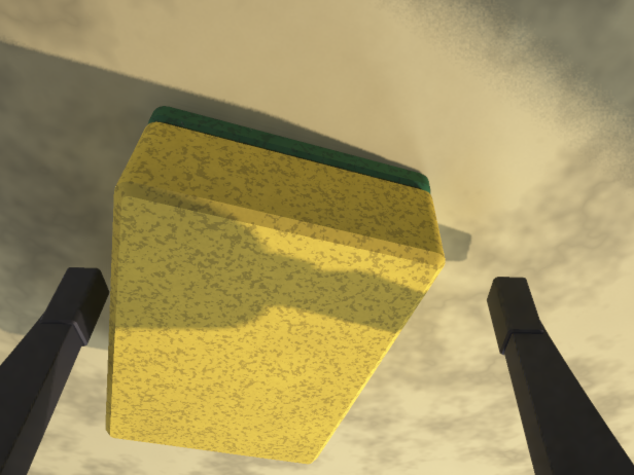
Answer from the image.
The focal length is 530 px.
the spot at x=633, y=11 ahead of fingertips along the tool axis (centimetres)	1.1
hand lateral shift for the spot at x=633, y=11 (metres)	right: 0.071
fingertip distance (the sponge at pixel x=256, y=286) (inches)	1.3
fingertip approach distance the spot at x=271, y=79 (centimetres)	1.0
